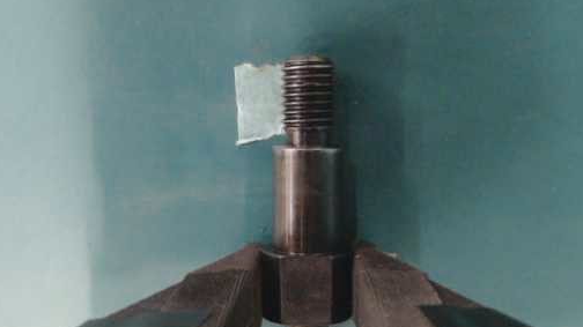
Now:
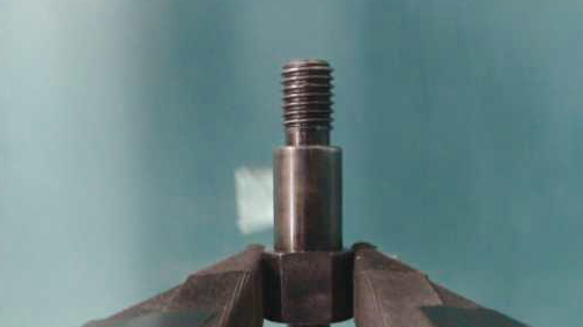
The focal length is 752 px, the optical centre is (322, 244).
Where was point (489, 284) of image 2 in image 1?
[571, 224]
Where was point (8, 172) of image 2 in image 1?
out of view
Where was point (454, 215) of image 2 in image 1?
[531, 127]
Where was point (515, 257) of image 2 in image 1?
out of view
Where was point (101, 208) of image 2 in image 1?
[18, 106]
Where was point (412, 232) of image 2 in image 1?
[469, 150]
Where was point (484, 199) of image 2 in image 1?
[577, 104]
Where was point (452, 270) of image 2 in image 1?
[521, 204]
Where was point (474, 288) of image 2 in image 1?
[549, 228]
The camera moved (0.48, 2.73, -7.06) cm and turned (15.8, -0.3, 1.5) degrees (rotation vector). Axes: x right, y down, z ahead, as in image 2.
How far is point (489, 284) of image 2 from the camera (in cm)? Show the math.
Same point in image 1: (571, 224)
Lens distortion: small
Without the rotation = (571, 224) rotated by (-15.8, 0.3, -1.5) degrees = (585, 429)
Disparity in y = 429 - 284 = 145 px
Pixels from centre = 429 - 244 = 185 px
Depth = (focal length * move down - pixels from centre * move ahead) / disparity = (752 * 2.73 - 185 * (-7.06)) / 145 = (2052.96 - (-1306.1)) / 145 = 3359.06 / 145 = 23.2 cm
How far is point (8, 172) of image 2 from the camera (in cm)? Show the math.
Same point in image 1: out of view, so can't triangulate
Depth by eye ~ 22.7 cm
